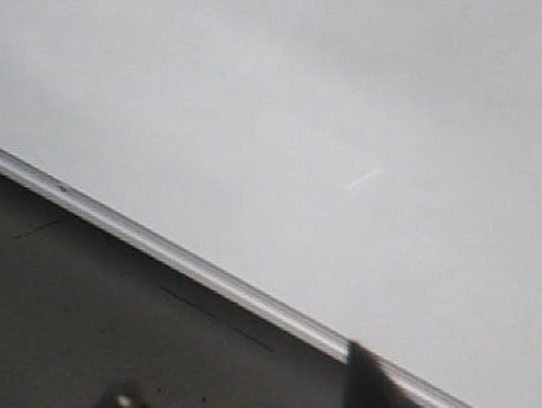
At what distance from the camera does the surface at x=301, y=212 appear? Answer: 42cm
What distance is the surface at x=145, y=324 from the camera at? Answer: 115cm
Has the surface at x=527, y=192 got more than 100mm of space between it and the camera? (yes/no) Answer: Yes
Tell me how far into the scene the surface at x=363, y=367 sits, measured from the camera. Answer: 11cm
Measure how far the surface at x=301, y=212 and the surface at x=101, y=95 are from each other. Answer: 13cm
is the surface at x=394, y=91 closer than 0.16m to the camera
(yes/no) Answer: No
